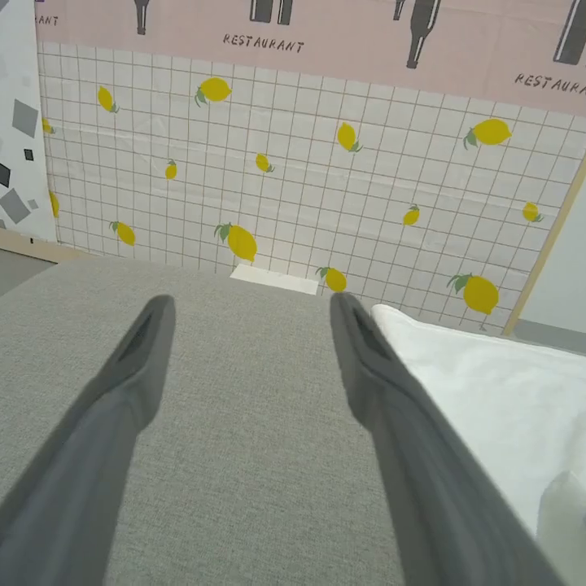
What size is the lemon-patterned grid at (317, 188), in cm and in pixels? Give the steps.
Actual size ≈ 125.1 cm
Endpoints: (46, 143), (551, 227)
Apparent size = √((551 - 46)² + (227 - 143)²) = 512 px
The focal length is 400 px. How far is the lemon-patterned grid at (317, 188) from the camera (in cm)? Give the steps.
Depth = focal length × actual size / apparent size = 400 × 125.1 / 512 = 97.7 cm
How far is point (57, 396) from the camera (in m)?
0.326
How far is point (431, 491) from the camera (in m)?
0.072
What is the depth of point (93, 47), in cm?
93.8
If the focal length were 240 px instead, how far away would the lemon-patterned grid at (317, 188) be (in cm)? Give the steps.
Depth = focal length × actual size / apparent size = 240 × 125.1 / 512 = 58.6 cm
